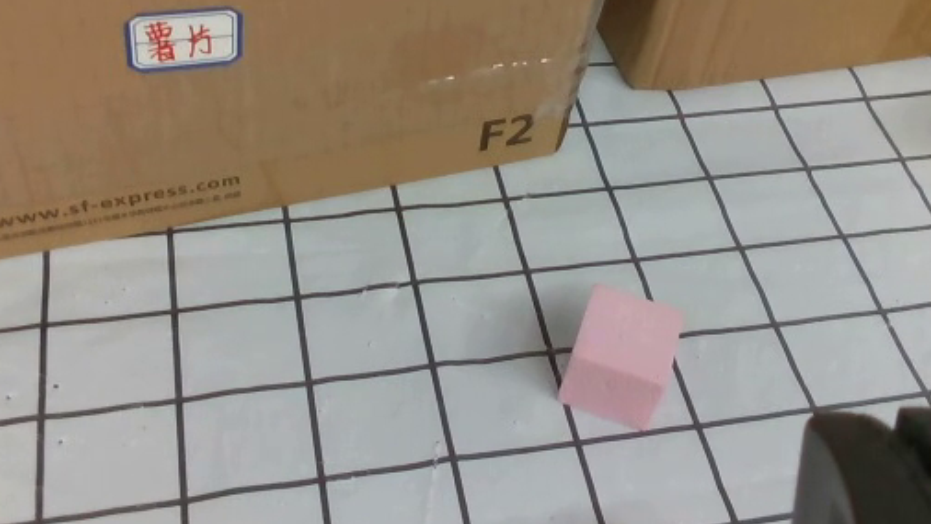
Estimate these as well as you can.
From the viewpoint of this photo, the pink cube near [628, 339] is 15.8 in away.
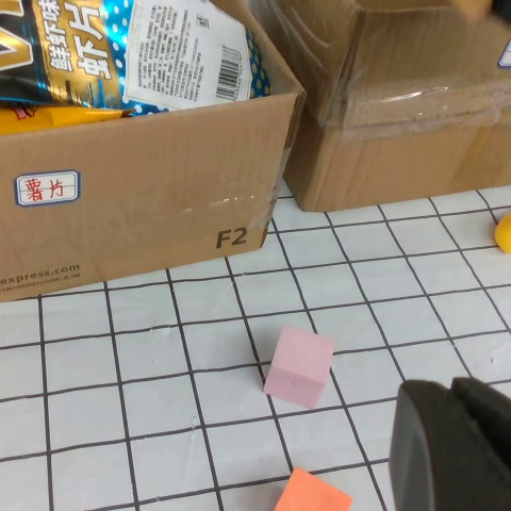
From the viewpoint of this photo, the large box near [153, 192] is 16.3 in away.
